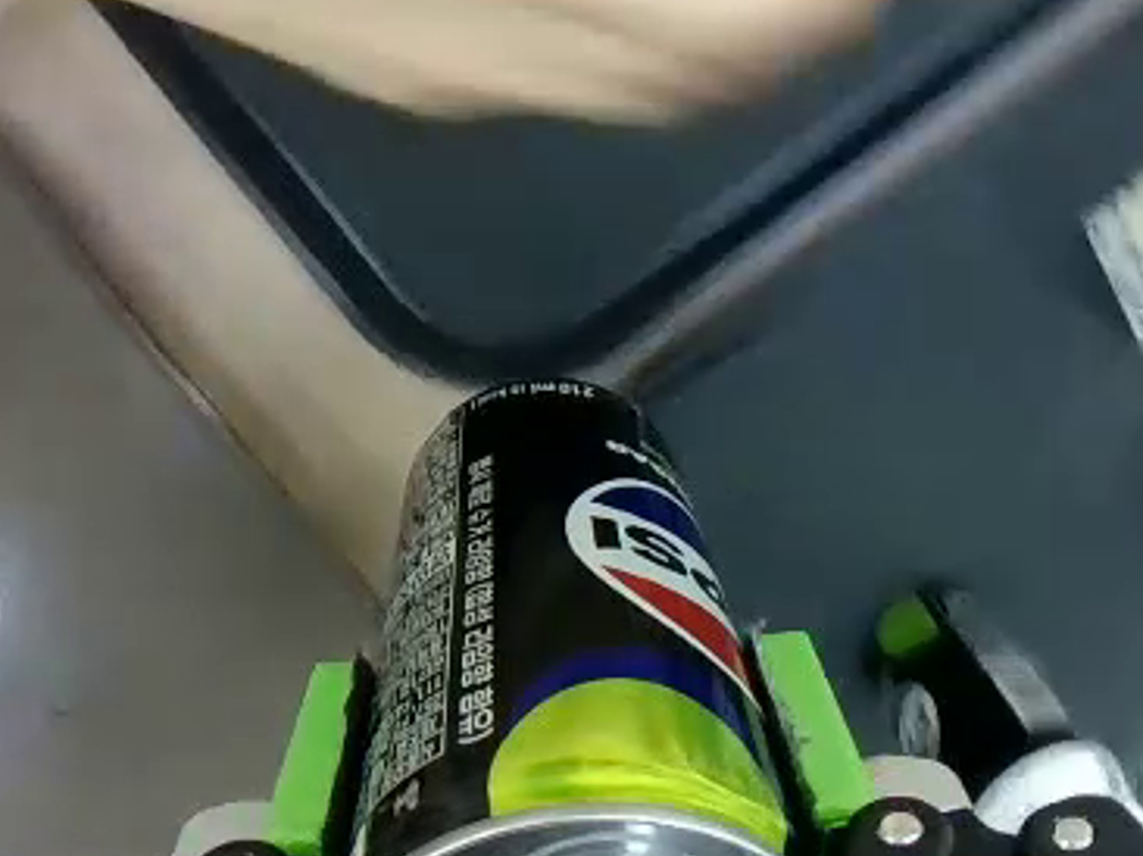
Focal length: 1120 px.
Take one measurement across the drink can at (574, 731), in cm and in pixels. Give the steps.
Real span: about 4.2 cm
Endpoints: (373, 731), (763, 731)
Span in the image = 763 - 373 = 390 px
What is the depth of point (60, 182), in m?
0.337
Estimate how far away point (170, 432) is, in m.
0.360
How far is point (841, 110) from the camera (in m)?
0.329
